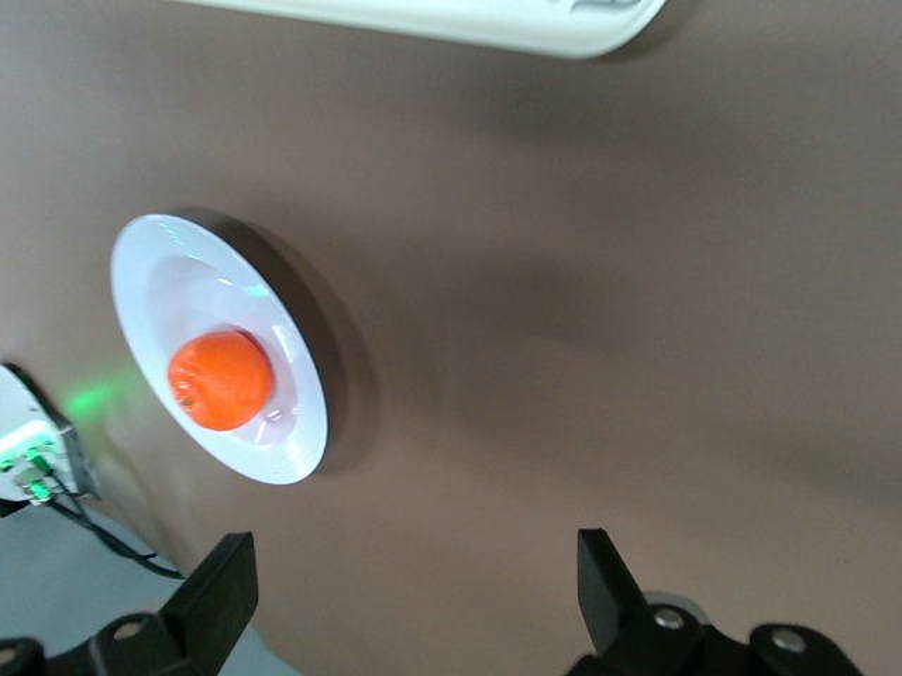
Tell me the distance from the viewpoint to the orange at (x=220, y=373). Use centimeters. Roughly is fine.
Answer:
I'd estimate 38 centimeters.
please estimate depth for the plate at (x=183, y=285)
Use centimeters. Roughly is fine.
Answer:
Approximately 41 centimeters.
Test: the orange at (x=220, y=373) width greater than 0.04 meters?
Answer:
Yes.
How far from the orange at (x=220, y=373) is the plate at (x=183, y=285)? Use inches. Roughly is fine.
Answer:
Best guess: 3 inches.
